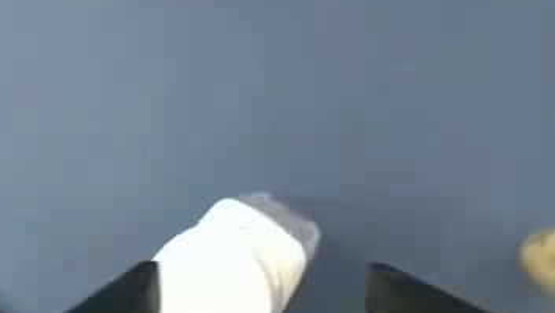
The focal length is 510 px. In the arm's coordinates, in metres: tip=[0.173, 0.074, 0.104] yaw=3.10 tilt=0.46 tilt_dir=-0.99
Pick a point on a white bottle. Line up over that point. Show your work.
White bottle: at (233, 263)
Spot straight below the gripper: (296, 260)
Offset right in the image ≈ -0.012 m
Offset up in the image ≈ 0.002 m
Image right, in the arm's axes = (cos(yaw), sin(yaw)) = (cos(3.10), sin(3.10)) = (-0.999, 0.042)
Image up, in the arm's axes = (-sin(yaw), cos(yaw)) = (-0.042, -0.999)
Move = offset right × image right + offset up × image up = -0.012 × (-0.999, 0.042) + 0.002 × (-0.042, -0.999) = (0.012, -0.003) m
Goal = tip + move = (0.173, 0.074) + (0.012, -0.003) = (0.185, 0.071) m
Distance to move = √(0.012² + (-0.003)²) = 0.012 m
Lined up before the move (within 0.02 m)? 0.012 < 0.02, so yes
